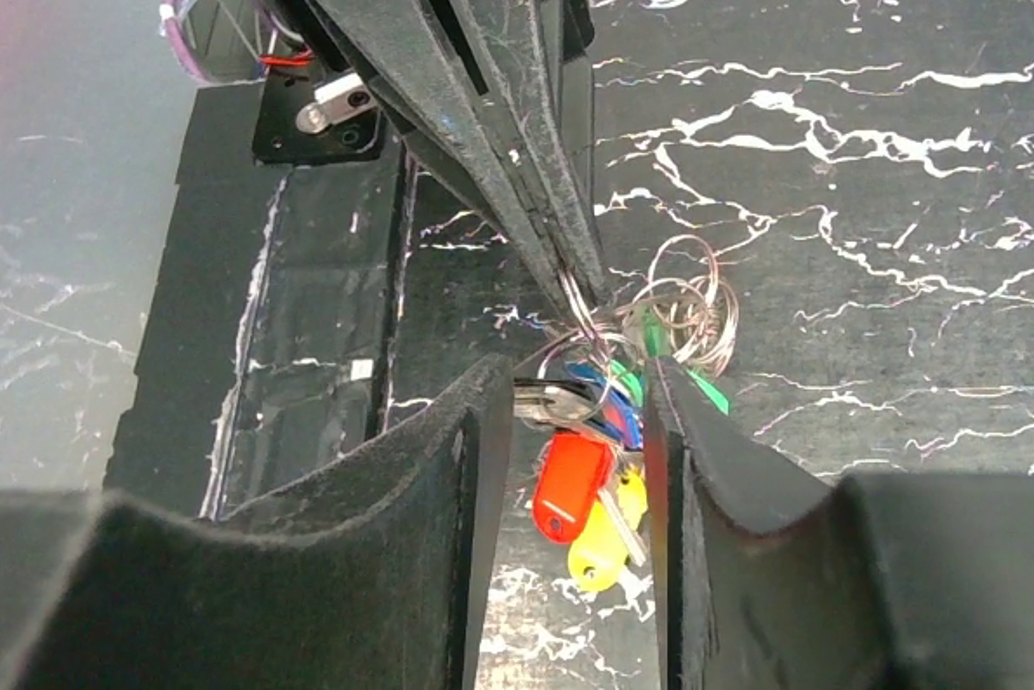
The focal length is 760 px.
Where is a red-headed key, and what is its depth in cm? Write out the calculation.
Pixel: (588, 463)
Edge pixels: (541, 478), (594, 498)
Span in the image = √((594 − 541)² + (498 − 478)²) = 57 px
True span ≈ 2.0 cm
Depth = focal length × true span / span in the image = 760 × 2.0 / 57 = 26.7 cm
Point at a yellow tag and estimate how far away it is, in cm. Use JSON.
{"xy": [598, 550], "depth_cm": 29.4}
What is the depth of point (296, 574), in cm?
4.9
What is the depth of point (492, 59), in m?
0.148
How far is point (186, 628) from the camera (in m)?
0.043
